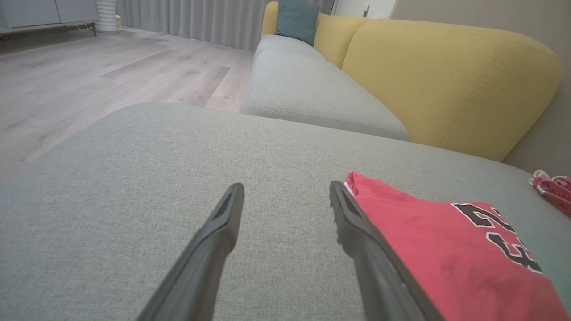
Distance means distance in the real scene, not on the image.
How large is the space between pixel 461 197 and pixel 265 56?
1.158 metres

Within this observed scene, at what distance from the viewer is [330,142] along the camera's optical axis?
1.324 feet

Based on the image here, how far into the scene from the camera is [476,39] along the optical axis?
60.3 centimetres

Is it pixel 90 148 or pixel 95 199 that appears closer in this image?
pixel 95 199

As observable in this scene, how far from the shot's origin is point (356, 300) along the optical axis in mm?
185

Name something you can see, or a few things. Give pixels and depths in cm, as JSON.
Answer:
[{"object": "garment", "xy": [445, 240], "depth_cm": 20.9}]

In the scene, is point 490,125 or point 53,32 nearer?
point 490,125

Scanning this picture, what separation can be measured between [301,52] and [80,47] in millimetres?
1978

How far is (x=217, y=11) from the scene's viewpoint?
3.057 metres

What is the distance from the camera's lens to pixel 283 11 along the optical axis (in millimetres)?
2367

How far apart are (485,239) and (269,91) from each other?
628mm

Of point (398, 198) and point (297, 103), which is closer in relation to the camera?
point (398, 198)

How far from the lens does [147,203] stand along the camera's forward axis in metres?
0.219

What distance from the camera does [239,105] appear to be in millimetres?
1460

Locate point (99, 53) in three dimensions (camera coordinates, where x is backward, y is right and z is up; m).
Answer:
(-1.794, -1.597, 1.005)

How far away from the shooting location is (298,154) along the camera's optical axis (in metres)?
0.342

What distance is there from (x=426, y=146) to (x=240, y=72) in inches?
80.67

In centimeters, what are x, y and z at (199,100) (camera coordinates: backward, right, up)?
(-138.9, -55.0, 44.3)
